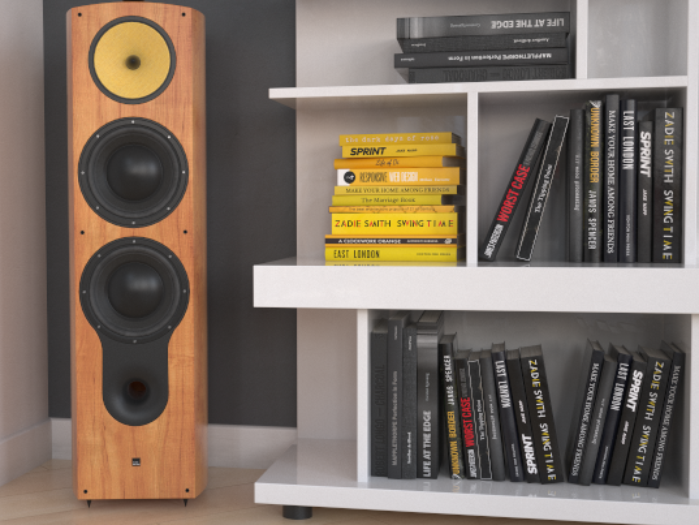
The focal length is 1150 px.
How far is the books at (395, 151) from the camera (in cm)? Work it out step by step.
Edge pixels: (342, 150), (465, 150)
Actual size ≈ 26.1 cm
Size in pixels = 465 − 342 = 123 px
Distance from the camera = focal length × actual size / size in pixels = 1150 × 26.1 / 123 = 244.0 cm
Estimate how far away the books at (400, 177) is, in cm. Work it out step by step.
Edge pixels: (336, 179), (464, 175)
Actual size ≈ 27.3 cm
Size in pixels = √((464 − 336)² + (179 − 175)²) = 128 px
Distance from the camera = focal length × actual size / size in pixels = 1150 × 27.3 / 128 = 245.3 cm
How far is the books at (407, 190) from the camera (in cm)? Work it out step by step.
Edge pixels: (334, 189), (463, 189)
Actual size ≈ 27.6 cm
Size in pixels = 463 − 334 = 129 px
Distance from the camera = focal length × actual size / size in pixels = 1150 × 27.6 / 129 = 246.0 cm
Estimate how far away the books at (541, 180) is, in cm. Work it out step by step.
Edge pixels: (562, 115), (521, 261)
Actual size ≈ 31.0 cm
Size in pixels = √((562 − 521)² + (261 − 115)²) = 152 px
Distance from the camera = focal length × actual size / size in pixels = 1150 × 31.0 / 152 = 234.5 cm
